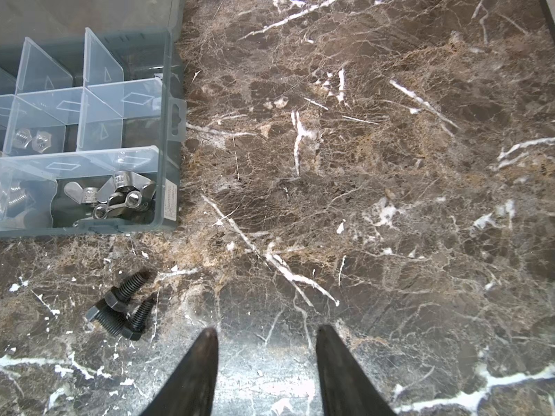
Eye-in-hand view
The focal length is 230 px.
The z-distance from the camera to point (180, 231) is 24.4 centimeters.
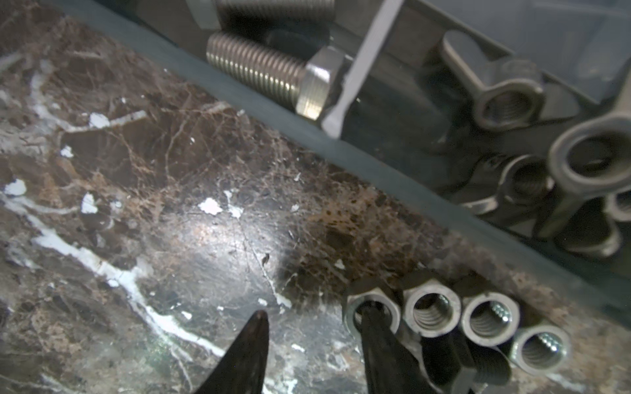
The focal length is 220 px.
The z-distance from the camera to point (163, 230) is 11.0 centimeters.
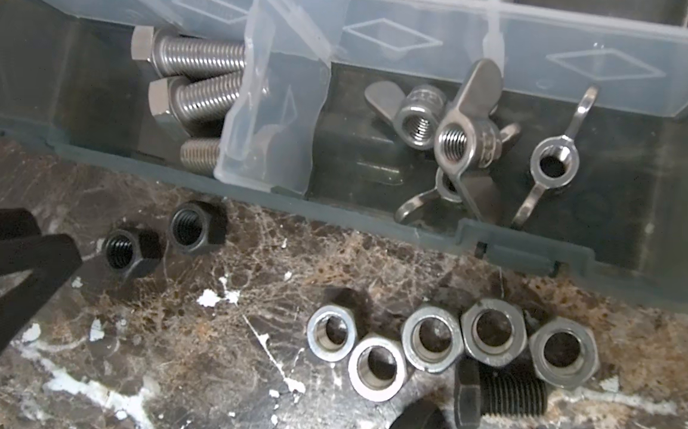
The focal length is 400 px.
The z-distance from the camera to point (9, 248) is 17.9 centimeters.
